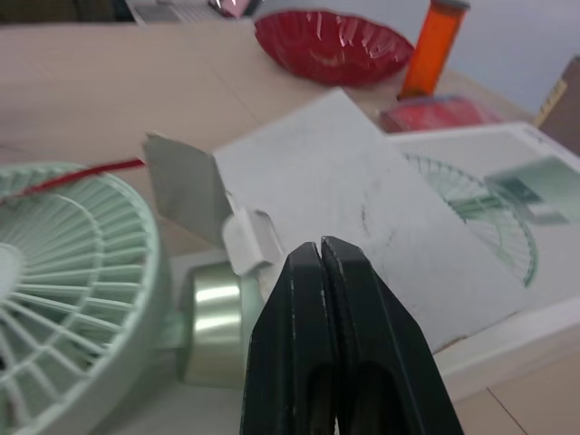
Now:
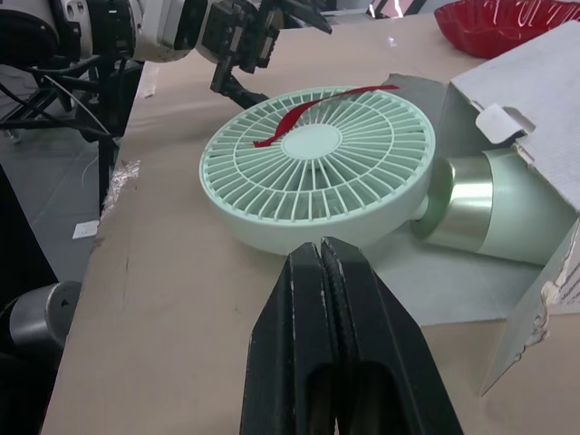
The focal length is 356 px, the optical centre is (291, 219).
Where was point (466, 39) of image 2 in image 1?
[284, 59]
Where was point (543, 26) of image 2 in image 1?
[362, 48]
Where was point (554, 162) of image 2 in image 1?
hidden
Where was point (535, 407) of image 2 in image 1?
out of view
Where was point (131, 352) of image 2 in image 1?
out of view
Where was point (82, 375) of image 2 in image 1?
out of view
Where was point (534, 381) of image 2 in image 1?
out of view
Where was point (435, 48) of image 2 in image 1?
[258, 62]
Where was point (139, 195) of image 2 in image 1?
out of view
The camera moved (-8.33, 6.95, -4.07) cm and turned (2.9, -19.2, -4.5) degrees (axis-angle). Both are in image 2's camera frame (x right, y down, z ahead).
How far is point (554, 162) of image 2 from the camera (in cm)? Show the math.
In image 1: hidden, so can't triangulate
Depth ~ 16.4 cm
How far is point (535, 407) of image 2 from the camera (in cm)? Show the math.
In image 1: out of view, so can't triangulate
Depth ~ 16.9 cm
